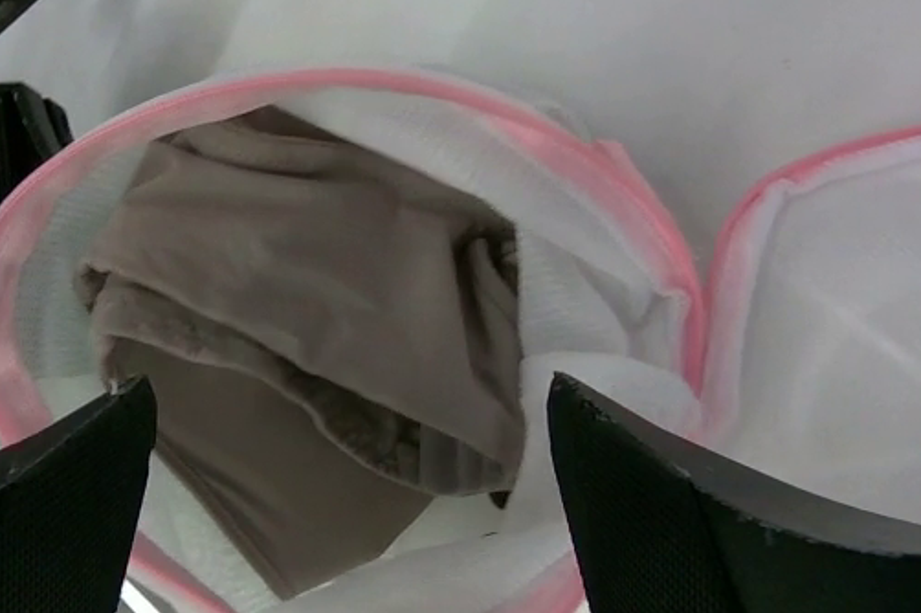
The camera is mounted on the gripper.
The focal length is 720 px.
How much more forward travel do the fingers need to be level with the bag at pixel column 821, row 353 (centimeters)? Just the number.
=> 4.1
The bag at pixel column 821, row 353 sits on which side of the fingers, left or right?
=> right
